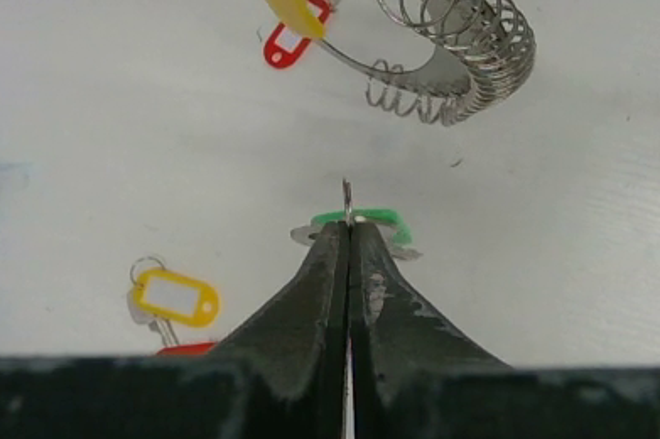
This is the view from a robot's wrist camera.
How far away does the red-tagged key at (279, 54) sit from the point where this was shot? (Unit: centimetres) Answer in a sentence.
The red-tagged key at (279, 54) is at a depth of 36.4 cm.
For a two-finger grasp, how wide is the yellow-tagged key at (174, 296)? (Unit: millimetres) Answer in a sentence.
A grasp on the yellow-tagged key at (174, 296) requires a jaw opening of about 22 mm.
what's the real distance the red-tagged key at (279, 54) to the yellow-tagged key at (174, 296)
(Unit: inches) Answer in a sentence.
In the real scene, the red-tagged key at (279, 54) and the yellow-tagged key at (174, 296) are separated by 5.5 in, point to point.
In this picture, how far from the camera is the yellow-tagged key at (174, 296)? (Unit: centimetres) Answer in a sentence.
The estimated depth of the yellow-tagged key at (174, 296) from the camera is 33.7 cm.
